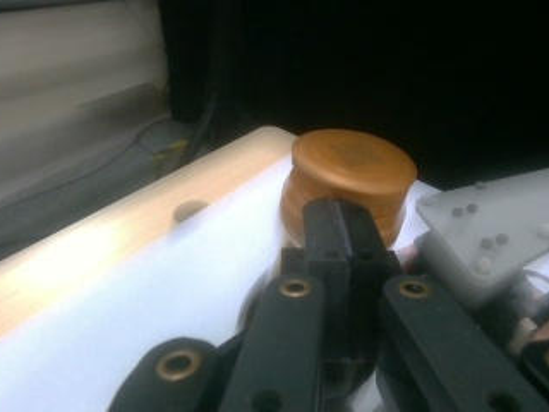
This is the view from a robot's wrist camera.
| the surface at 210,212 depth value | 44 centimeters |
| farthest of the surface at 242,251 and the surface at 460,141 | the surface at 460,141 |
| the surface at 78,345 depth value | 31 centimeters |
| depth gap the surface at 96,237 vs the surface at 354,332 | 34 centimeters |
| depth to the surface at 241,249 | 40 centimeters |
